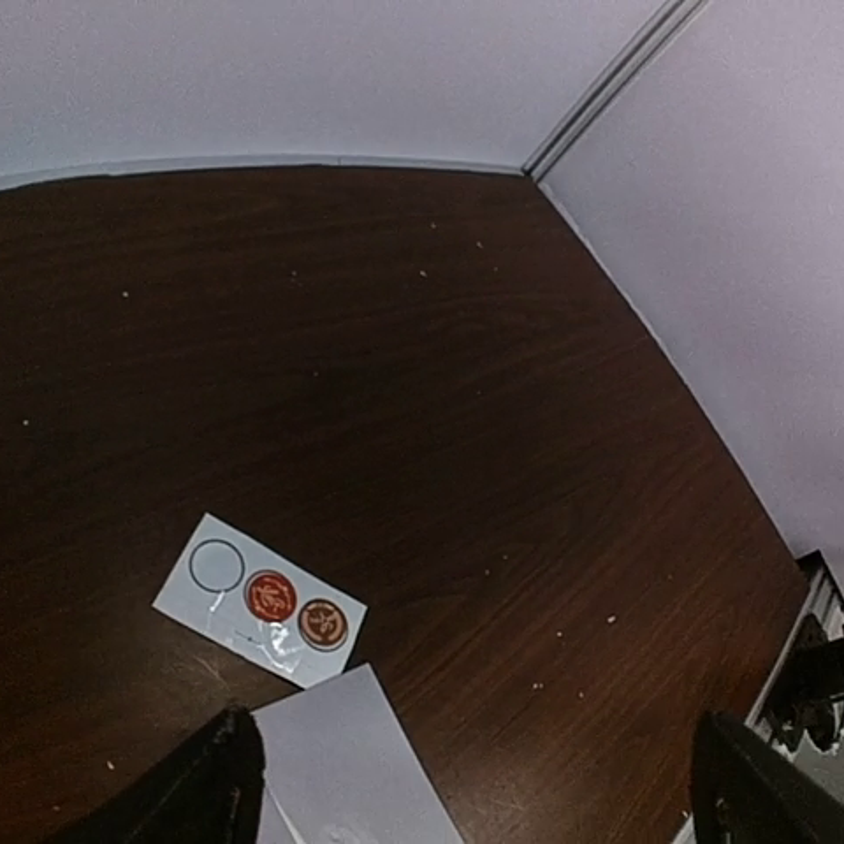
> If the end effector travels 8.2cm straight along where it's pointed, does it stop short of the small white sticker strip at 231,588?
Yes
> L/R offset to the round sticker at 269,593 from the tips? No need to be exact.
0.12m left
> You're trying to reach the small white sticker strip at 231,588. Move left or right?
Left
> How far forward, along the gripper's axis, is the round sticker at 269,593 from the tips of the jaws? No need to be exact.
0.20m
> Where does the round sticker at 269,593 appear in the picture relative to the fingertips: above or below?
Above
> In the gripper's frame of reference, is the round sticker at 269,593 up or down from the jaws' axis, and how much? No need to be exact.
0.13m down
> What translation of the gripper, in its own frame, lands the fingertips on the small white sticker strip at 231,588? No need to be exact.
0.14m left / 0.12m down / 0.19m forward
